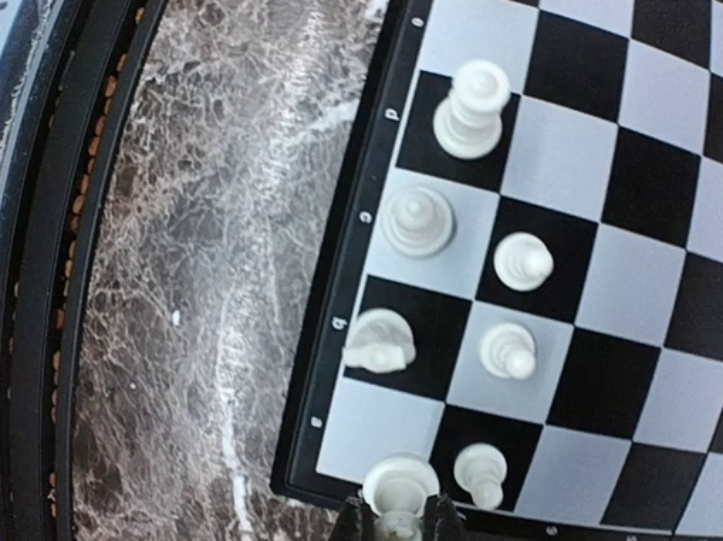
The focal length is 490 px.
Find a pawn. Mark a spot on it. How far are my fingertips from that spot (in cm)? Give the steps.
Where the fingertips would meet: pixel (396, 519), depth ~ 9.4 cm
Pawn: pixel (523, 260), depth ~ 13.0 cm
Forward = object depth - fingertip depth = 13.0 - 9.4 = 3.6 cm
Right of the fingertips ~ 3.5 cm
Down from the fingertips ~ -5.5 cm
Distance = sqrt(forward**2 + right**2 + down**2) = sqrt(3.6**2 + 3.5**2 + (-5.5)**2) = 7.4 cm
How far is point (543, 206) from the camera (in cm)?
13.7
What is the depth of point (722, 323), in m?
0.13
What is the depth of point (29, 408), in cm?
16.5
